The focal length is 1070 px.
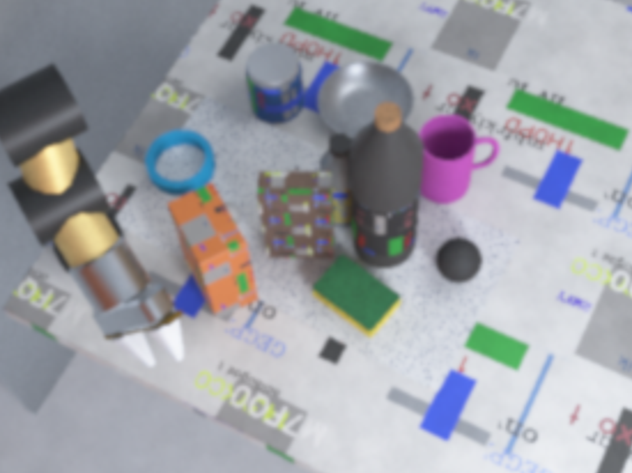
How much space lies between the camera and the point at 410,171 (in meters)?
1.264

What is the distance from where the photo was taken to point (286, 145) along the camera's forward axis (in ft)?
5.150

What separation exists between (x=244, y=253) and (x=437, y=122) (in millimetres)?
337

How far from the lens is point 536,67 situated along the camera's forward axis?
1.617 meters

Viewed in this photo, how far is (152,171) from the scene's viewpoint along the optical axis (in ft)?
5.022

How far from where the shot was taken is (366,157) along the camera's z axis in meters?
1.256

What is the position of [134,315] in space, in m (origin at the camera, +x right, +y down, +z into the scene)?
(-0.188, 0.082, 1.095)

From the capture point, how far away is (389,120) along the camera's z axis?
1209 millimetres

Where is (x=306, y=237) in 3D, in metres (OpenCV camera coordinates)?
(-0.012, 0.001, 1.426)

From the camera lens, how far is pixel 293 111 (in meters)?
1.566

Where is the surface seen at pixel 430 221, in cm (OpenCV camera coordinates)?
(16.0, -2.1, 150.0)

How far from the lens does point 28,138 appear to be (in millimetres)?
1007

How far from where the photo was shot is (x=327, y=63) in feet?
5.376

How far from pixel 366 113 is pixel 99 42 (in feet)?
1.535

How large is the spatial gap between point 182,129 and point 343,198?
290 mm
